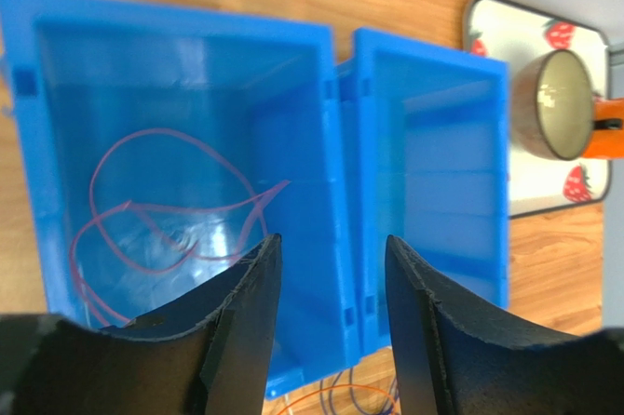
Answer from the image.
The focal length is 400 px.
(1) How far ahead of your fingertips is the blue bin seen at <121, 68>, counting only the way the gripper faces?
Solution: ~11.8 cm
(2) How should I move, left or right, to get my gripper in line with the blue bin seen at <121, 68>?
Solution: left
